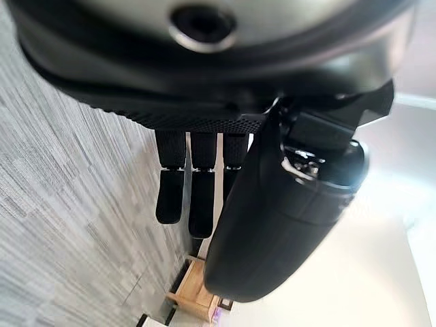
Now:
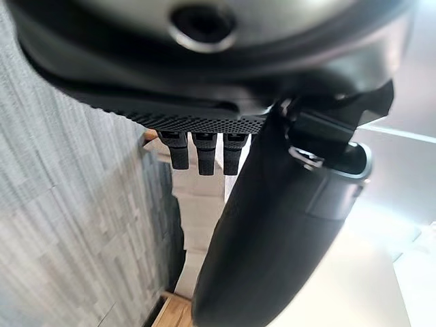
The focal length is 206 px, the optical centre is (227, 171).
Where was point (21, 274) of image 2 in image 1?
[73, 240]
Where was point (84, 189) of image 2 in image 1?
[116, 166]
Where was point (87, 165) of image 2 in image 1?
[116, 145]
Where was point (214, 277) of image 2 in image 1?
on the gripper
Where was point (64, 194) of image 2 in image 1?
[100, 171]
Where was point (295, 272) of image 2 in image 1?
on the gripper
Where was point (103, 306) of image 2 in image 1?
[139, 267]
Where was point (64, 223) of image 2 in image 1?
[102, 197]
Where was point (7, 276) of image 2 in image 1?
[61, 241]
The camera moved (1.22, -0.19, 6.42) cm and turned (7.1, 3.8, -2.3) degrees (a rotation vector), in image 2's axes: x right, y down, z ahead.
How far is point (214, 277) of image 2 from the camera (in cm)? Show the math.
In image 1: it moves with the camera, so can't triangulate
Depth by eye ≈ 7.7 cm
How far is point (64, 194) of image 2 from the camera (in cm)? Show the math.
In image 1: (100, 171)
Lens distortion: small
Corrected for the turn = (100, 171) rotated by (-7.1, -3.8, 2.3) degrees = (79, 192)
Disparity in x = 79 - 64 = 15 px
Pixels from centre = 79 - 227 = -148 px
Depth = (focal length * move right - pixels from centre * move ahead) / disparity = (206 * 1.22 - (-148) * 6.42) / 15 = (251.32 - (-950.16)) / 15 = 1201.48 / 15 = 80.1 cm
